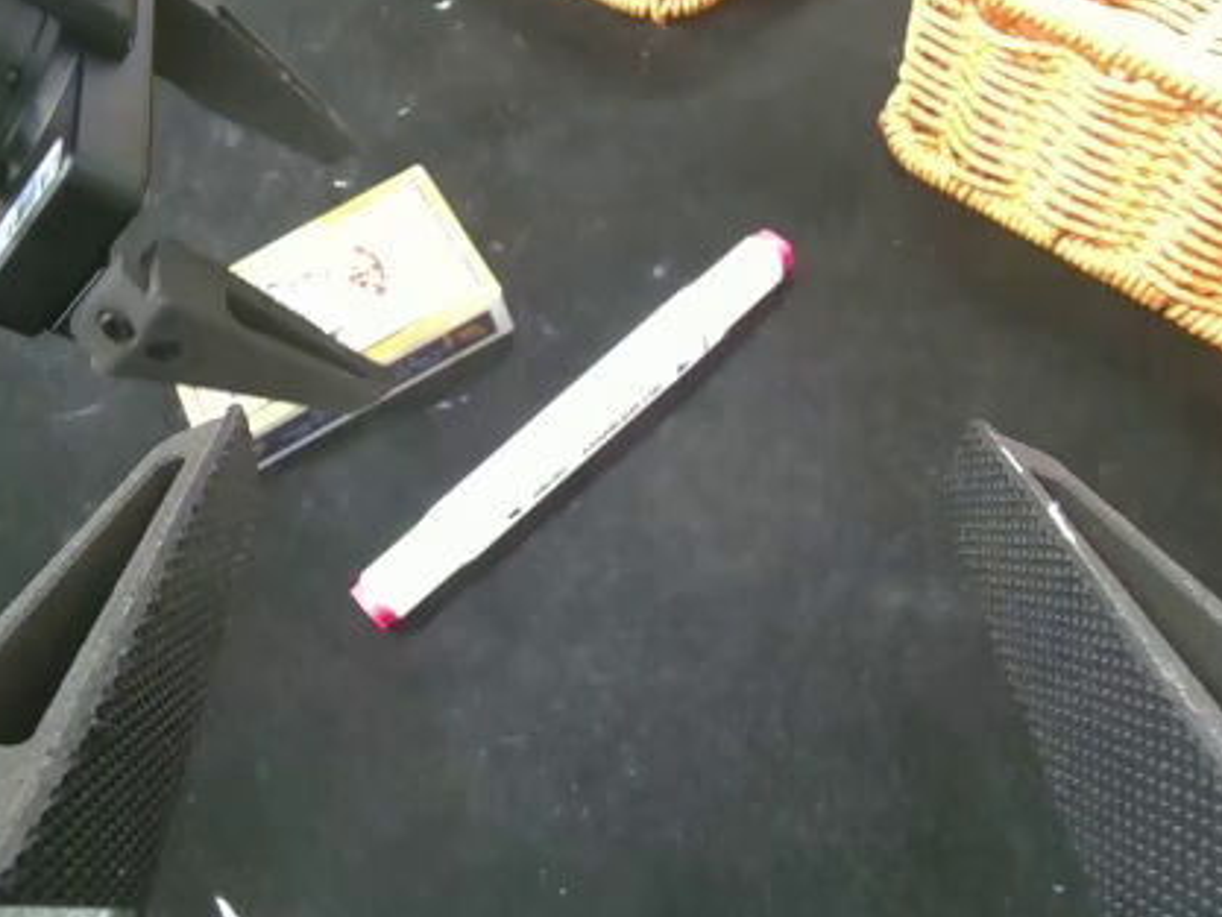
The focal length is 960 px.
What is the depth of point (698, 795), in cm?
21.5
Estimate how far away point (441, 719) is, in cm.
23.5
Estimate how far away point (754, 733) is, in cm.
21.8
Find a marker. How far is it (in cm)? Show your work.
Location: (669, 341)
Opposite edges: (365, 611), (784, 241)
Size in pixels = √((784 − 365)² + (611 − 241)²) = 559 px
True size ≈ 15.0 cm
Depth = focal length × true size / size in pixels = 960 × 15.0 / 559 = 25.8 cm
